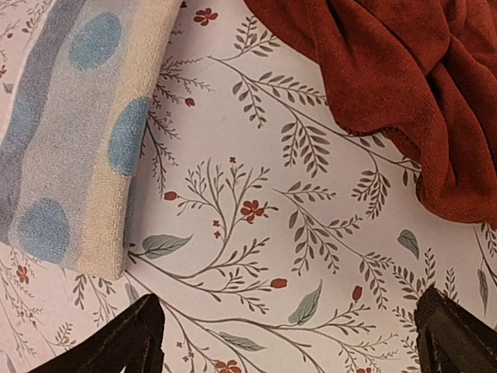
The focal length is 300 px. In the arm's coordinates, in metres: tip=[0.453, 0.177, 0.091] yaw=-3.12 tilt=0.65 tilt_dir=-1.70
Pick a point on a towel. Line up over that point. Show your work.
Towel: pixel (430, 61)
Spot straight below the gripper: (275, 271)
Gap right in the picture ≈ 0.104 m
Gap up in the picture ≈ 0.129 m
Picture right, in the arm's axes = (cos(yaw), sin(yaw)) = (cos(-3.12), sin(-3.12)) = (-1.000, -0.022)
Picture up, in the arm's axes = (-sin(yaw), cos(yaw)) = (0.022, -1.000)
Move = gap right * picture right + gap up * picture up = 0.104 * (-1.000, -0.022) + 0.129 * (0.022, -1.000) = (-0.101, -0.131) m
Goal = tip + move = (0.453, 0.177) + (-0.101, -0.131) = (0.352, 0.046) m
Length of the move = sqrt((-0.101)^2 + (-0.131)^2) = 0.165 m
Lined up before the move (within 0.02 m)? 0.165 >= 0.02, so no
